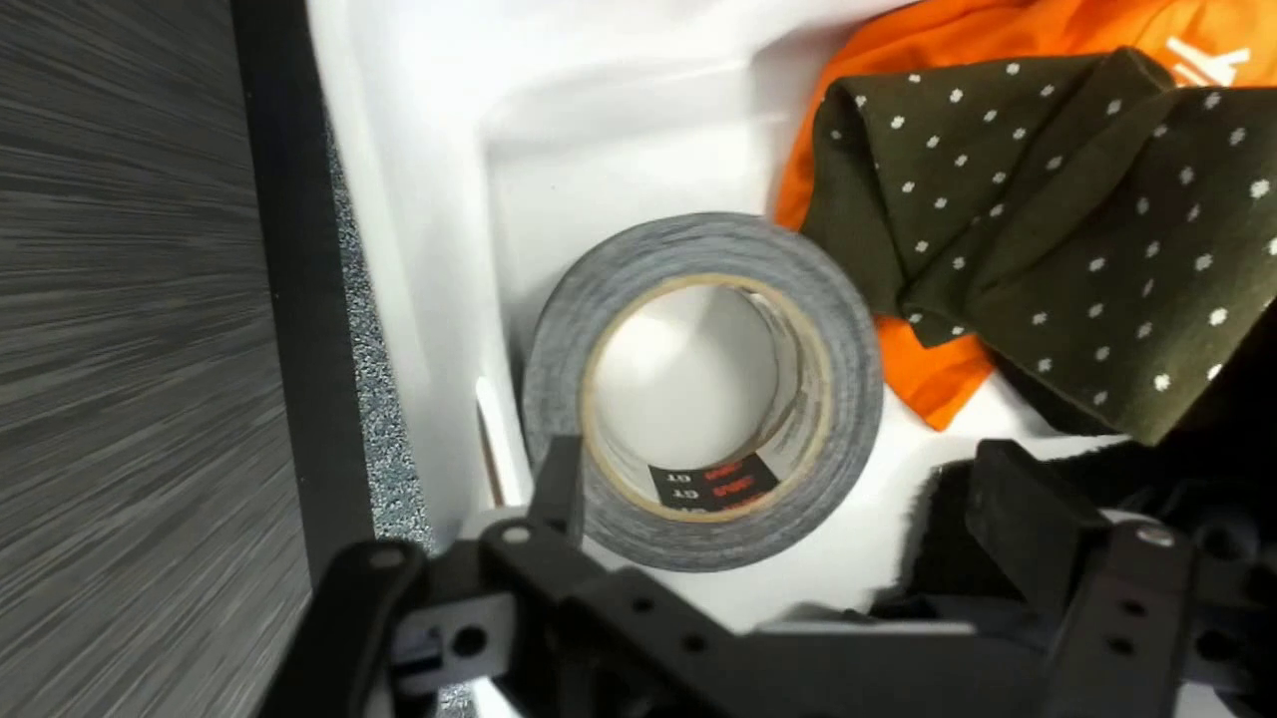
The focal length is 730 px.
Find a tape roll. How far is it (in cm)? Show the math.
Pixel: (855, 384)
Opposite edges: (522, 418), (880, 367)
Span in the image = √((880 - 522)² + (418 - 367)²) = 362 px
True span ≈ 11.5 cm
Depth = focal length · true span / span in the image = 730 · 11.5 / 362 = 23.2 cm
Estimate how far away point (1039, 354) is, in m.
0.23
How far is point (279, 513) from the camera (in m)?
0.62
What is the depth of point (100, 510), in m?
0.38
